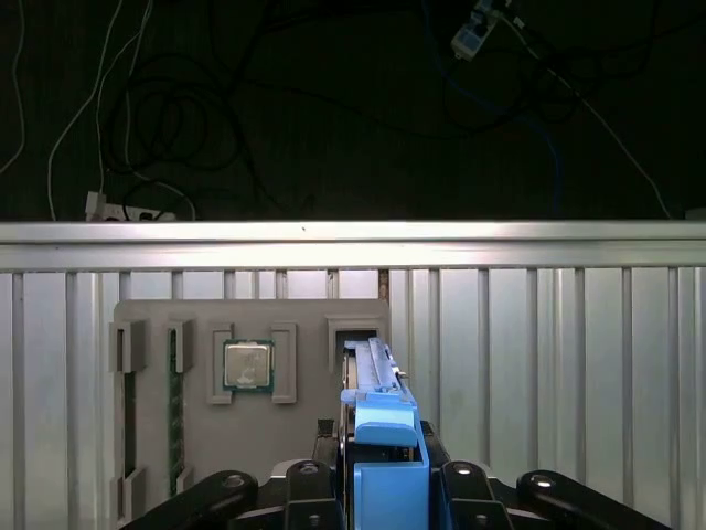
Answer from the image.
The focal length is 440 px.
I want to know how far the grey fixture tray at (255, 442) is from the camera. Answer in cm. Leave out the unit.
33.0
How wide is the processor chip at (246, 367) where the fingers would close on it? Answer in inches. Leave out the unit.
1.4
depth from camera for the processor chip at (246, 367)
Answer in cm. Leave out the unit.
31.8
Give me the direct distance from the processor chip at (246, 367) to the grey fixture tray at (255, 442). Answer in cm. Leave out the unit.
6.1
